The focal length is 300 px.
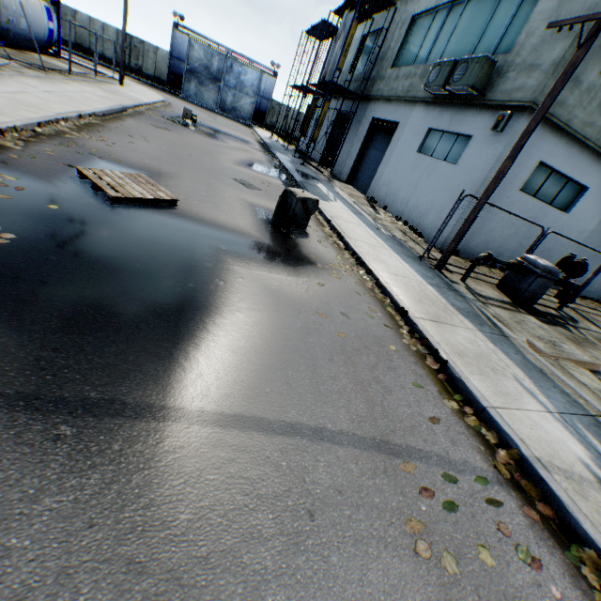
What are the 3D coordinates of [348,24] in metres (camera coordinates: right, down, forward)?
(2.69, -15.31, 16.69)

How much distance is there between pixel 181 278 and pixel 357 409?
2823 mm

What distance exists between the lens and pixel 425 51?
14.5 meters

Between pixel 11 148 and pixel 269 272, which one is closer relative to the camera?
pixel 269 272

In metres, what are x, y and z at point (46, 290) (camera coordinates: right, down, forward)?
(-2.58, -0.10, 3.05)

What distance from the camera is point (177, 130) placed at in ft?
46.9

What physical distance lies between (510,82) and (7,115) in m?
13.8

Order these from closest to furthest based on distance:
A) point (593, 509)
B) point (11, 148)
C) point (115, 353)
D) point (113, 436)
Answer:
point (113, 436) < point (115, 353) < point (593, 509) < point (11, 148)

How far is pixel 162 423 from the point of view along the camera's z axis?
7.72 ft

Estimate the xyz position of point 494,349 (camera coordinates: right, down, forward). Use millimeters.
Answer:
(3544, 901, 5492)

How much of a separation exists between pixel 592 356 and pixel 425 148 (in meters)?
10.2

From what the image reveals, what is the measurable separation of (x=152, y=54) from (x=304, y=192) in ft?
123

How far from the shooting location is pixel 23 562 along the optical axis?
151 cm

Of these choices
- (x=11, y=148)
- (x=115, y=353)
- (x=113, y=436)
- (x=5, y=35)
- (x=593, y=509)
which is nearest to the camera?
(x=113, y=436)

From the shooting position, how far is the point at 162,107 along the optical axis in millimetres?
19781

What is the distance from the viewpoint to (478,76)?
33.2 feet

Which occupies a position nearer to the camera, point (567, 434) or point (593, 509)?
point (593, 509)

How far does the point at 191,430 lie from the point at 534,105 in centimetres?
1230

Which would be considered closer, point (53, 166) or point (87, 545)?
point (87, 545)

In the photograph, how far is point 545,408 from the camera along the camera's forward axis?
14.3ft

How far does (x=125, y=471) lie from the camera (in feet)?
6.55

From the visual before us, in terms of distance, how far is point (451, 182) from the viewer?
11398 millimetres

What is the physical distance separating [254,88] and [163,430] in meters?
42.8
